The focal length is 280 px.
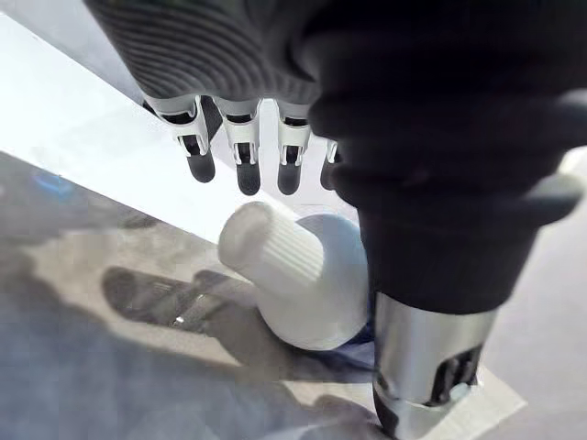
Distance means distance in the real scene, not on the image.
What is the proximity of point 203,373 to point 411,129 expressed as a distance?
0.263ft

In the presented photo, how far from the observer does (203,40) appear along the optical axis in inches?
1.94

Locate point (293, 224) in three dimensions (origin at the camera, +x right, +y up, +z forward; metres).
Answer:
(-0.002, 0.001, 0.086)

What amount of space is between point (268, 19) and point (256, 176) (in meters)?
0.174

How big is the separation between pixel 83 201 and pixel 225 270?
0.159 feet

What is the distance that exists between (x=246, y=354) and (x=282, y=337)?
1.5 centimetres

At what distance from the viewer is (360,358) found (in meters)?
0.097

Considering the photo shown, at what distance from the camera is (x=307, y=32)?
42 mm

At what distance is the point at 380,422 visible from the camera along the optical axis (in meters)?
0.091

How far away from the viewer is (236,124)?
0.154m

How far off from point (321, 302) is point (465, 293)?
0.042 m

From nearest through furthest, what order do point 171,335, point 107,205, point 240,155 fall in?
point 171,335
point 107,205
point 240,155

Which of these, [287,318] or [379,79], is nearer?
[379,79]

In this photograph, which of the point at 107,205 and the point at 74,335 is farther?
the point at 107,205

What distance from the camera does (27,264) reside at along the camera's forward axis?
0.071 metres

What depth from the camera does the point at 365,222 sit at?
6.3cm

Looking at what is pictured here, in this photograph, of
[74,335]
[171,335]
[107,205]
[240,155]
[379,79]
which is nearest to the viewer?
[379,79]

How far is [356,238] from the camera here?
0.285 ft

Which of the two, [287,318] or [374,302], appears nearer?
[374,302]

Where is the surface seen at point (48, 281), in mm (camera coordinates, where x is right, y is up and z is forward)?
(-64, -13, 70)

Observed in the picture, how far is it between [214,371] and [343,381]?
4.6cm

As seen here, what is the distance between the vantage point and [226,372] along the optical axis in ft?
0.269

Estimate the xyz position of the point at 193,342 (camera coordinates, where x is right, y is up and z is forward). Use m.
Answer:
(-0.034, -0.036, 0.087)
